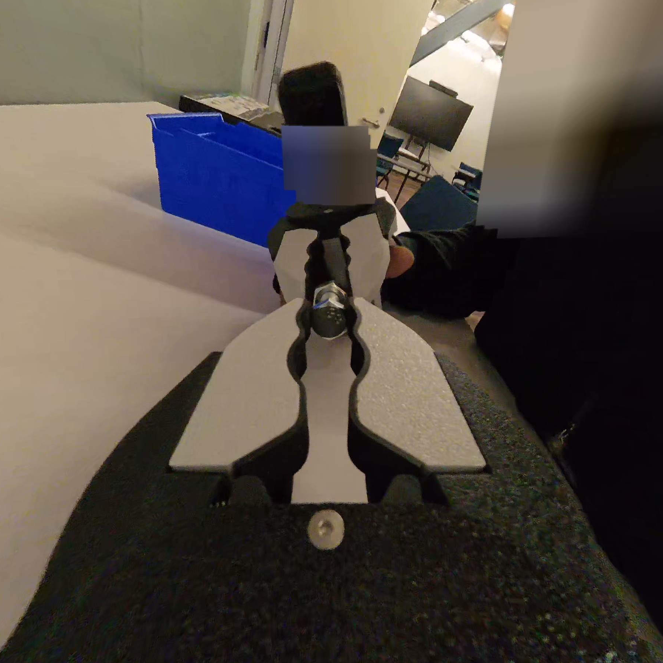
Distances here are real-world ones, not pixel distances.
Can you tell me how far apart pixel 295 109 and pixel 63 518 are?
0.258 m

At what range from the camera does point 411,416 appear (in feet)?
0.248

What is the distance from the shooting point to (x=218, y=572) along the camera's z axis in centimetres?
4.5

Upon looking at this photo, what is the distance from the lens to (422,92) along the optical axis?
4.899 meters

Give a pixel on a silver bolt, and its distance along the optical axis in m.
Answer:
(327,320), 0.125 m

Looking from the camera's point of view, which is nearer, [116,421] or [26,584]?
[26,584]

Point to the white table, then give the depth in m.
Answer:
(89, 357), 0.191 m

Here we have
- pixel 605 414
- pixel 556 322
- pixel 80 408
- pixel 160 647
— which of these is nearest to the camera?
pixel 160 647

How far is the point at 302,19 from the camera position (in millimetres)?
2047

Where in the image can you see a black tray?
(228, 107)

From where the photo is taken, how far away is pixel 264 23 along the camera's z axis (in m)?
2.097

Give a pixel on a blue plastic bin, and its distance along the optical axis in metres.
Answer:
(220, 188), 0.347 metres

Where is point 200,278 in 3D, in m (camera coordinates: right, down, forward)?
(-0.132, -0.053, 0.297)

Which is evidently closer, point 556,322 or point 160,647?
point 160,647

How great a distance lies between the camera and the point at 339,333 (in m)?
0.128

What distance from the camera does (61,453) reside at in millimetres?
147

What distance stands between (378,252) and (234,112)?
3.845 ft

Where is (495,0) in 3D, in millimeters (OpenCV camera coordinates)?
(1272, -2574, 2299)

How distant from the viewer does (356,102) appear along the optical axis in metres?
2.289

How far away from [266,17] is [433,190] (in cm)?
226.3
